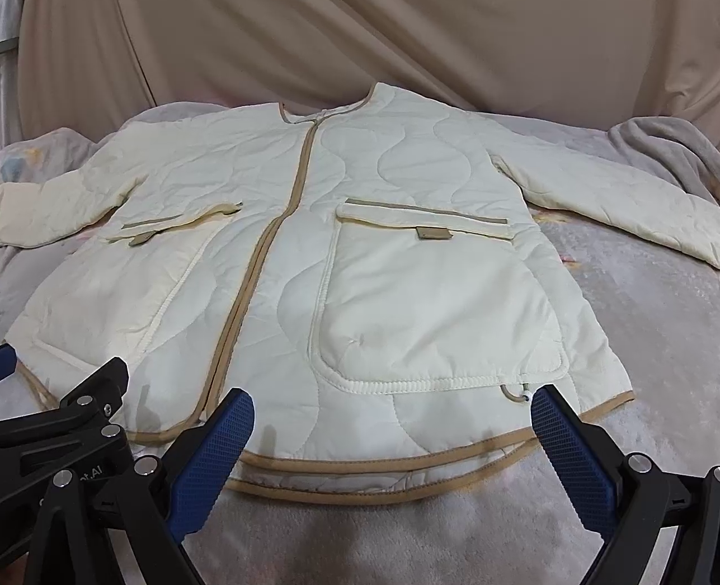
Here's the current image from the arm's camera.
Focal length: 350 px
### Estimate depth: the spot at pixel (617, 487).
Somewhere near 5.2cm.

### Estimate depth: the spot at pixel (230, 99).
Somewhere near 53.6cm.

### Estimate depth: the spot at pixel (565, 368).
Somewhere near 17.5cm.

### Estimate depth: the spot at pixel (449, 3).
Somewhere near 37.9cm.

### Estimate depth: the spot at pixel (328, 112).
Somewhere near 50.4cm.

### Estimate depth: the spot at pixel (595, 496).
Somewhere near 5.6cm.

